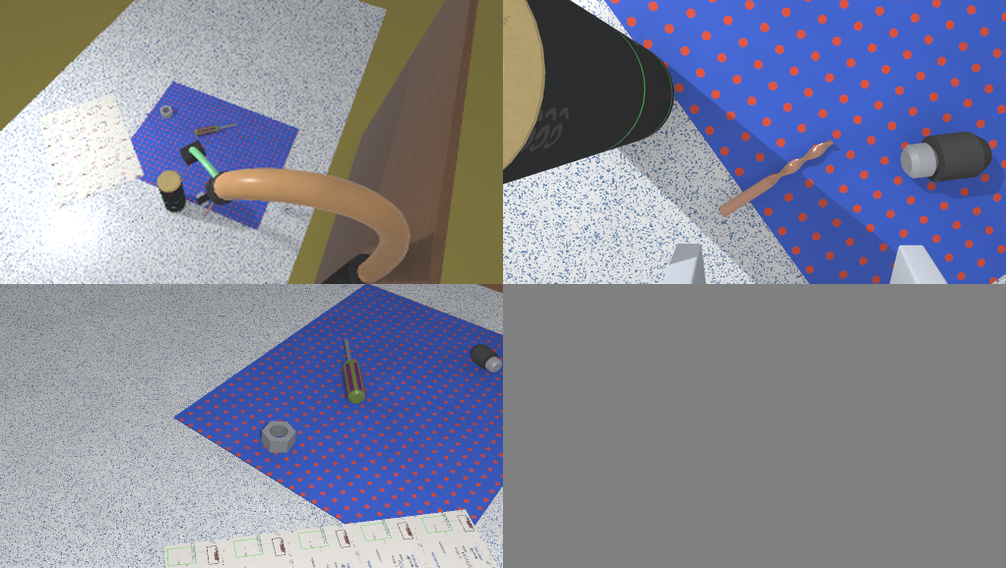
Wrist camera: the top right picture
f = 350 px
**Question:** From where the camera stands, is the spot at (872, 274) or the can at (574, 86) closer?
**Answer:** can at (574, 86)

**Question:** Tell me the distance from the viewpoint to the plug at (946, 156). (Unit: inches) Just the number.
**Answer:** 6.9

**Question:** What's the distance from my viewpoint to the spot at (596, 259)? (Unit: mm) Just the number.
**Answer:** 201

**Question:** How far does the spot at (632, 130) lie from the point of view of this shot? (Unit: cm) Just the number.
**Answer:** 13.4

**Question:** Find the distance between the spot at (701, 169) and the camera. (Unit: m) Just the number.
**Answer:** 0.198

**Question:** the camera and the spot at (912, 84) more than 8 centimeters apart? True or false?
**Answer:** True

